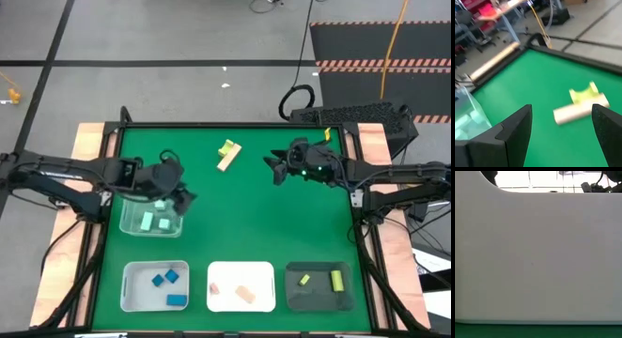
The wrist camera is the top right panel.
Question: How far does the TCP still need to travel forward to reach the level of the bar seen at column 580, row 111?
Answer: 188mm

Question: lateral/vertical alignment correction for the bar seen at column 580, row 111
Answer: Right 62mm; down 114mm

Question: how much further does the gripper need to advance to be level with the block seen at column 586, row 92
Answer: 226mm

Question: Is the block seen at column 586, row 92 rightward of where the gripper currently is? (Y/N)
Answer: Y

